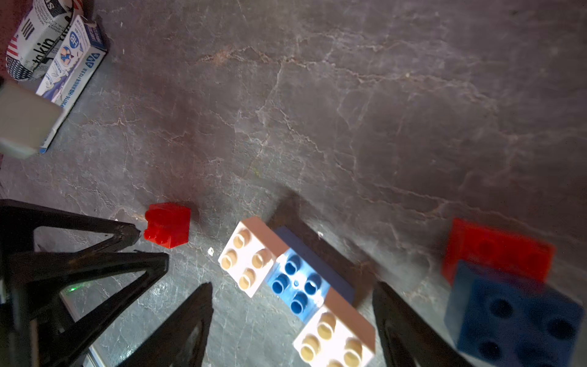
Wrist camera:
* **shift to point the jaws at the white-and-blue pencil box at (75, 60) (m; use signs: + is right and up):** -0.26, 0.10
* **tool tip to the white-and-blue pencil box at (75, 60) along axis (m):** 0.22
